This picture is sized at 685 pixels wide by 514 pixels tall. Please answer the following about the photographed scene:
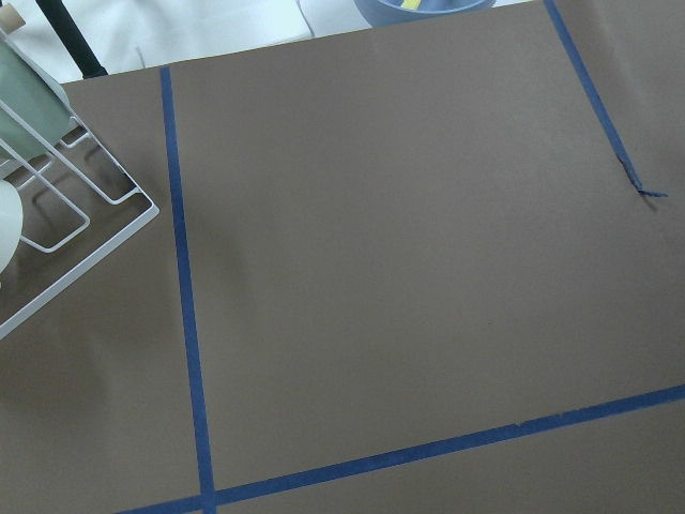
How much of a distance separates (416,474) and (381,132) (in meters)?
0.293

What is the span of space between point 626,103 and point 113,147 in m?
0.481

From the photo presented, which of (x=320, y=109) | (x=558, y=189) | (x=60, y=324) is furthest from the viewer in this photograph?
(x=320, y=109)

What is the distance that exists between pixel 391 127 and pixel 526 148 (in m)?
0.124

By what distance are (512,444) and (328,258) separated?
0.202 metres

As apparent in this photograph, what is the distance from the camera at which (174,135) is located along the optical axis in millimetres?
464

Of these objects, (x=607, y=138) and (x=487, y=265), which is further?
(x=607, y=138)

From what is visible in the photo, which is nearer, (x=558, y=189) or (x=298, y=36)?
(x=558, y=189)

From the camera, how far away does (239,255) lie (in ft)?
1.388

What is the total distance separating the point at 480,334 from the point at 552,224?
4.68 inches

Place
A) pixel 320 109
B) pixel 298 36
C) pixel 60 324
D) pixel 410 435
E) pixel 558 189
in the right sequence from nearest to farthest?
pixel 410 435
pixel 60 324
pixel 558 189
pixel 320 109
pixel 298 36

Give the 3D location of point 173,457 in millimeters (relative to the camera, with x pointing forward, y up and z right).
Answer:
(369, -147, -126)

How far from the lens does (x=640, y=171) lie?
0.444 meters

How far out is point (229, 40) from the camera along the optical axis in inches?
24.81

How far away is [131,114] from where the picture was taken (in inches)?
18.58

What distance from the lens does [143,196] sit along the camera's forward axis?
439 mm

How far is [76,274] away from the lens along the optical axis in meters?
0.414

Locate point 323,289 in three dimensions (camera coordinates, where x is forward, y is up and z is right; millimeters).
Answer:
(412, -25, -16)

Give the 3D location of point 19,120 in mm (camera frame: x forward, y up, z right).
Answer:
(330, 93, -215)

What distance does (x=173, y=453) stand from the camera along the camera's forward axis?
0.371 metres

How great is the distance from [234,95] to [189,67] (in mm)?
57

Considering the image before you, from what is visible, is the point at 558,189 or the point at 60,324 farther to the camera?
the point at 558,189

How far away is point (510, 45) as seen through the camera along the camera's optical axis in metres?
0.494
